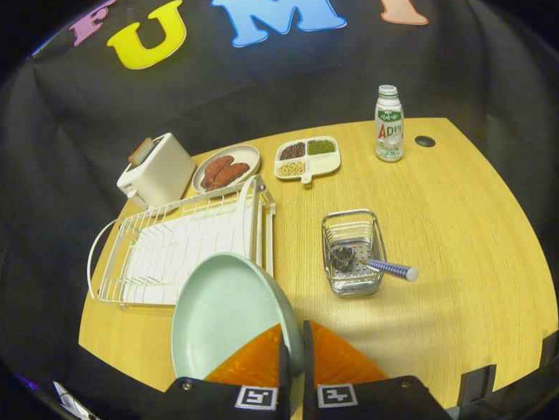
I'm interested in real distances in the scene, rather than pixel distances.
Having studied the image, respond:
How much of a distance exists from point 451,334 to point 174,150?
765mm

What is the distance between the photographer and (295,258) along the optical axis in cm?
38.1

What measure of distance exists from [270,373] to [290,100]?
0.781 meters

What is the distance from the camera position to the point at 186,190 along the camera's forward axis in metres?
0.638

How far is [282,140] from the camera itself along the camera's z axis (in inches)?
26.27

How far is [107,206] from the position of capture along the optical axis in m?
0.873

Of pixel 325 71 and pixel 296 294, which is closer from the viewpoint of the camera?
pixel 296 294

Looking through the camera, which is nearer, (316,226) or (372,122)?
(316,226)

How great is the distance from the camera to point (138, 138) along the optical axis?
748 millimetres

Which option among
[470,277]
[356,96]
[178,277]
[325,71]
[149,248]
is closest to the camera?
[470,277]

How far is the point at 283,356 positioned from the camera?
0.091 meters

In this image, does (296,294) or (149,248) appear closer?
(296,294)

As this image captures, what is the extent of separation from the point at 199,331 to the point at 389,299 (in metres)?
0.253

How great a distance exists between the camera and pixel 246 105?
0.696 metres

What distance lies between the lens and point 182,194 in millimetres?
632

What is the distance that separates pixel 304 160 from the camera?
0.537 metres

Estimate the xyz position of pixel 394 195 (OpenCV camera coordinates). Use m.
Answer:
(0.218, -0.036, 0.410)

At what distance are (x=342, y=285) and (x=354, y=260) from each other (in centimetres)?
5.4

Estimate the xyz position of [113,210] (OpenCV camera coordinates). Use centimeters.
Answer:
(-79.4, -2.1, 91.1)

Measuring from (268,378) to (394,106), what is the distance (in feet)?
1.562

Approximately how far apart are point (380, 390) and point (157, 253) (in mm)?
549

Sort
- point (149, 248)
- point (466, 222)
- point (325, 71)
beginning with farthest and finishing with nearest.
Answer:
point (325, 71) → point (149, 248) → point (466, 222)

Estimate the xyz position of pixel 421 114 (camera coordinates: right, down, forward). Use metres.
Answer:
(0.491, -0.411, 0.656)
